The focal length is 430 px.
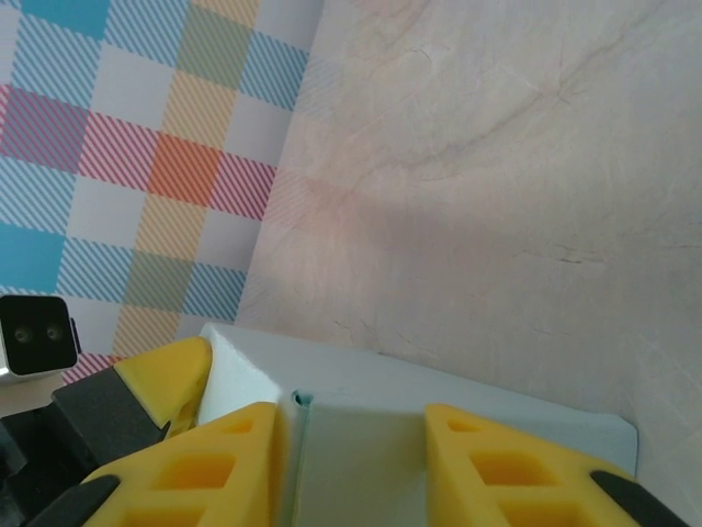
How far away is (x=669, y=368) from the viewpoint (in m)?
0.118

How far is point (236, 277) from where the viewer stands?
27.39 inches

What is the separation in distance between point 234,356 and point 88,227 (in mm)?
565

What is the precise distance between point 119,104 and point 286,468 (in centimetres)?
62.7

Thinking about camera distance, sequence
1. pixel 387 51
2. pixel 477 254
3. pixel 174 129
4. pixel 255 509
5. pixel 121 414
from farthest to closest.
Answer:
1. pixel 174 129
2. pixel 387 51
3. pixel 477 254
4. pixel 121 414
5. pixel 255 509

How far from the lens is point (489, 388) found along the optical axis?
16.1 centimetres

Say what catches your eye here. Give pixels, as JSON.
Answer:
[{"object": "box", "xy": [461, 391]}]

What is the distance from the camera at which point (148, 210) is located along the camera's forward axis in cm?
62.2

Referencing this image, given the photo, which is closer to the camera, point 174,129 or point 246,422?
point 246,422

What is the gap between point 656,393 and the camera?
0.119m

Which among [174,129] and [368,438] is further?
[174,129]

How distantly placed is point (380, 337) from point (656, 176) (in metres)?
0.166

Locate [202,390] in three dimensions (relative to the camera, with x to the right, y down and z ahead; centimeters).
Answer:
(-6.3, 5.5, 18.7)

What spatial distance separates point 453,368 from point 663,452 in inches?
3.51

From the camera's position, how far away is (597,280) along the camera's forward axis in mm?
142

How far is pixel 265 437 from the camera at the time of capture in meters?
0.076

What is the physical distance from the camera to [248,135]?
2.102ft

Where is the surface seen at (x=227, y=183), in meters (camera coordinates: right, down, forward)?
(-0.179, -0.122, 0.650)
